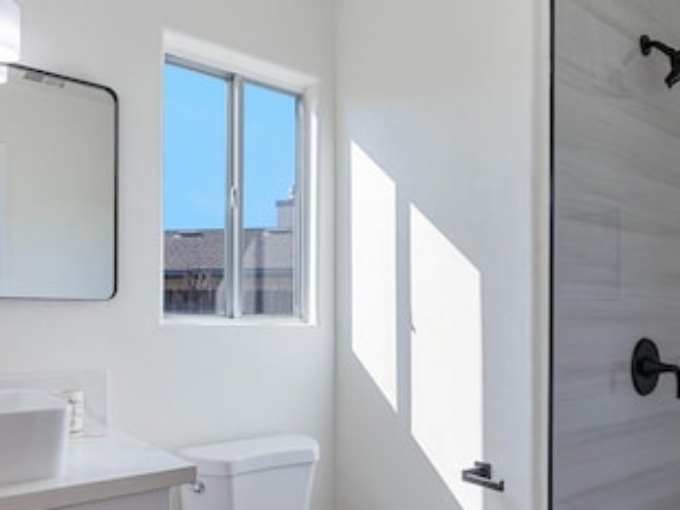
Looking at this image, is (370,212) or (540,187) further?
(370,212)

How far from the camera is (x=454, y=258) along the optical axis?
1.84m

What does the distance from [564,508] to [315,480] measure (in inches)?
34.1

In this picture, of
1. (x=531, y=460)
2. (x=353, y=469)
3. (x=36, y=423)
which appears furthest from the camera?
(x=353, y=469)

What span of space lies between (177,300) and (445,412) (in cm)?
90

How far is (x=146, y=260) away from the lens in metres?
1.82

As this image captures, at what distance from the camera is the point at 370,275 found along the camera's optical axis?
211 cm

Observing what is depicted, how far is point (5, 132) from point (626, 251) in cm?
172

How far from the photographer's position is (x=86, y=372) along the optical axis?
1.66 meters

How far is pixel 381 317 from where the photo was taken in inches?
80.7

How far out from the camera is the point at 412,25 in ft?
6.73

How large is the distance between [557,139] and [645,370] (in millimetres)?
761

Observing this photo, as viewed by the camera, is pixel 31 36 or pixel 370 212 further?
pixel 370 212

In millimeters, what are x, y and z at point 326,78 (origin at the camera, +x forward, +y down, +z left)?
(2315, -615, 50)

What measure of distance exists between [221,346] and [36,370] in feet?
1.78

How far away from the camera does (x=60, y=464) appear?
1.17 m

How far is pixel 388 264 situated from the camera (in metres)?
2.05

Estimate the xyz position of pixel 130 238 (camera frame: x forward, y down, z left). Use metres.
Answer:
(1.79, -0.04, 0.60)

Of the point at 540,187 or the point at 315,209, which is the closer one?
the point at 540,187

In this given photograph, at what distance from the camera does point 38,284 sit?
5.30 ft

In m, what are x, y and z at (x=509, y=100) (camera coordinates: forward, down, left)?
(1.73, -0.40, -0.45)

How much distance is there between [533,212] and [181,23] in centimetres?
117

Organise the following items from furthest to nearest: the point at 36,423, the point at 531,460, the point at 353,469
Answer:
the point at 353,469 > the point at 531,460 > the point at 36,423
